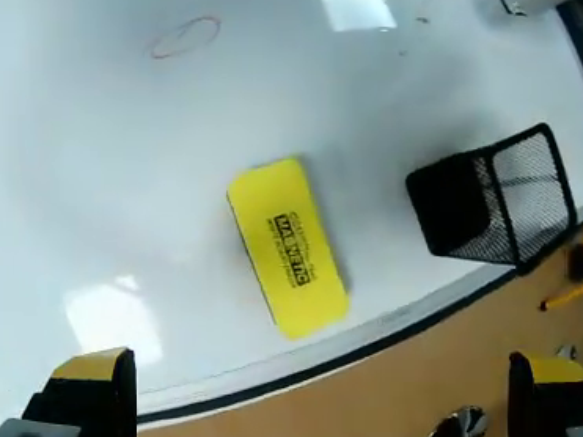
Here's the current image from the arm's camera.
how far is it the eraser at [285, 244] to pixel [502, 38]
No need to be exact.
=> ~34 cm
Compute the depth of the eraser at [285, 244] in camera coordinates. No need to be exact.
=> Estimated at 20 cm.
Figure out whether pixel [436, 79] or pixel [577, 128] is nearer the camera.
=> Pixel [436, 79] is in front.
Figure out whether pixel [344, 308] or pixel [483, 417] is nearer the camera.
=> Pixel [344, 308], by the look of it.
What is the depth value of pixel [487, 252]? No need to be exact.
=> Roughly 19 cm.
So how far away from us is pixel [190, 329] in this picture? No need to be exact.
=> The camera is 22 cm from pixel [190, 329].
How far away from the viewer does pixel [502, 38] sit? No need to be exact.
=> Roughly 29 cm.
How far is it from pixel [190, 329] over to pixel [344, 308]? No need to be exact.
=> roughly 11 cm
